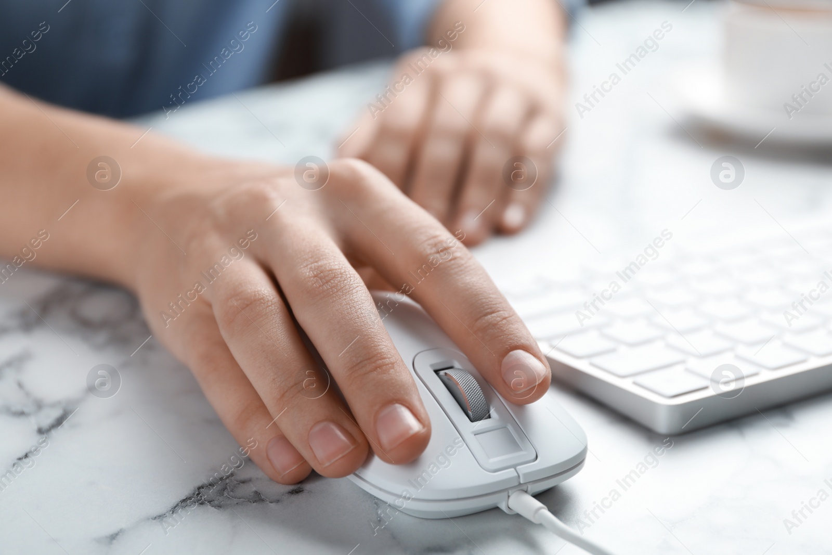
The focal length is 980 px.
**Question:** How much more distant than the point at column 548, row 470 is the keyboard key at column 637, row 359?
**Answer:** 1.8 in.

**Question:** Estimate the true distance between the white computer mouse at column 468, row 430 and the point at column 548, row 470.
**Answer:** 1.1 in.

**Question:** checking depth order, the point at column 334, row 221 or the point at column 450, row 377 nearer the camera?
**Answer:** The point at column 450, row 377.

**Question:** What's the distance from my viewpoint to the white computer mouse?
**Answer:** 11.9 in.

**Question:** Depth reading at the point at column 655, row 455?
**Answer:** 12.5 in.

